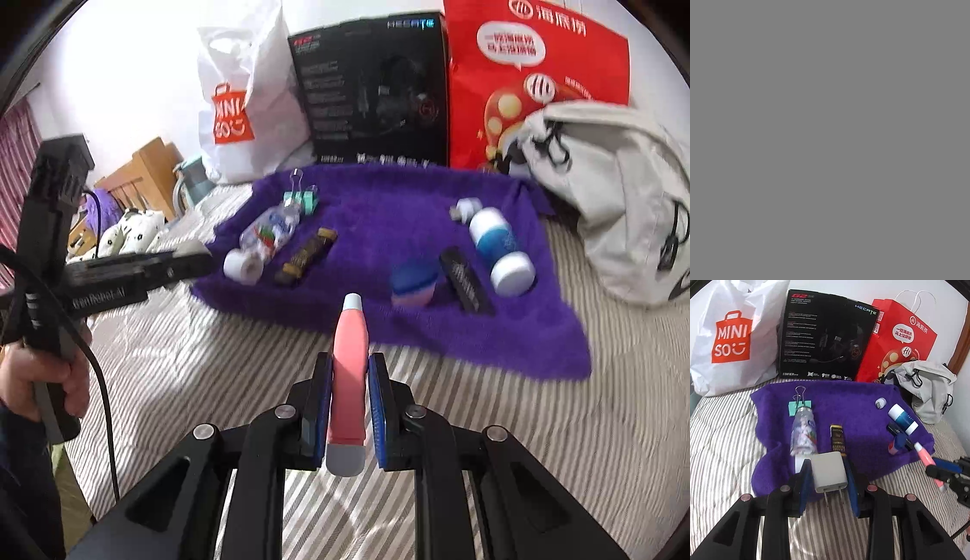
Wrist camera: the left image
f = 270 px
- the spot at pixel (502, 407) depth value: 142 mm
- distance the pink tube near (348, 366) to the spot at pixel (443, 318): 73 mm
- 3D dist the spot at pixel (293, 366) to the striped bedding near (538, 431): 184 mm
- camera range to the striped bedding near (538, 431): 125 mm
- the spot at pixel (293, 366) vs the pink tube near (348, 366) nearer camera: the pink tube near (348, 366)
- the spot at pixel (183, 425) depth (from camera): 169 mm
